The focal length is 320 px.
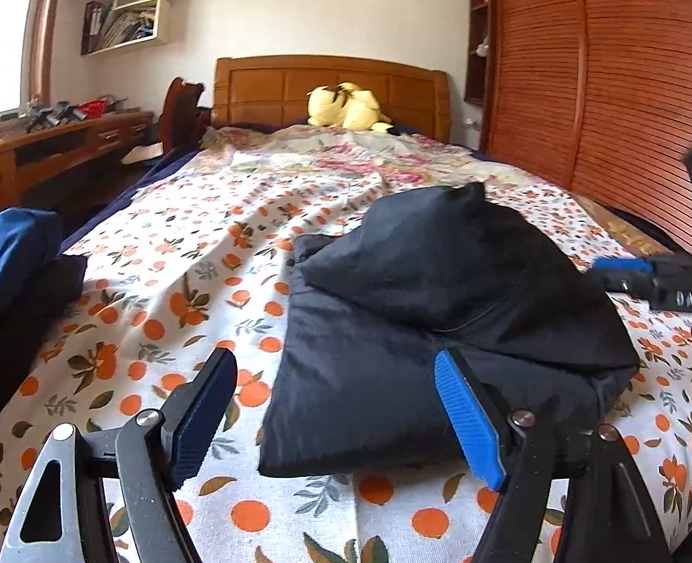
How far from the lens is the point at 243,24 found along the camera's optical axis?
1.38 m

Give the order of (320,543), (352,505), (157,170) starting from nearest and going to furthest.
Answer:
(320,543) → (352,505) → (157,170)

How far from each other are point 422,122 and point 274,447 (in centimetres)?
198.6

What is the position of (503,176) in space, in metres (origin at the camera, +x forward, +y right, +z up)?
(0.965, 0.541, 0.353)

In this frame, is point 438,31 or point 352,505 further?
point 438,31

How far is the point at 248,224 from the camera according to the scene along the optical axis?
452mm

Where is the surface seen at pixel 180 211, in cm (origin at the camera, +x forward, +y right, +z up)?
(54.5, -31.3, 13.2)

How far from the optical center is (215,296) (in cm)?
32.4

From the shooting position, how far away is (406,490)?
0.505 ft

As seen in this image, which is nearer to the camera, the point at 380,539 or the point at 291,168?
the point at 380,539

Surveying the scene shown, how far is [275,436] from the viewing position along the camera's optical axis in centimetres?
13.6

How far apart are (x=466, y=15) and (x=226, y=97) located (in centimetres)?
165.3

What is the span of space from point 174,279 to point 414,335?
0.791 ft

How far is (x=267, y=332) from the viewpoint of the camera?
0.28 meters

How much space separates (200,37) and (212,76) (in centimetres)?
28.3

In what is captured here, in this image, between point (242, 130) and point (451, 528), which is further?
point (242, 130)

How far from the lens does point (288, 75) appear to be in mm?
1536

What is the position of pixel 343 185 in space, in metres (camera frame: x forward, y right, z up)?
(0.741, -0.005, 0.227)

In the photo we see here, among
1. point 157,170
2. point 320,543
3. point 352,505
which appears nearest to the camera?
point 320,543

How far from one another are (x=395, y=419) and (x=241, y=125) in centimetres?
175.3

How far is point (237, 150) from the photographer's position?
1125 mm

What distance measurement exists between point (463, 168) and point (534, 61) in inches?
29.18

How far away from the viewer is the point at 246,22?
1.37m
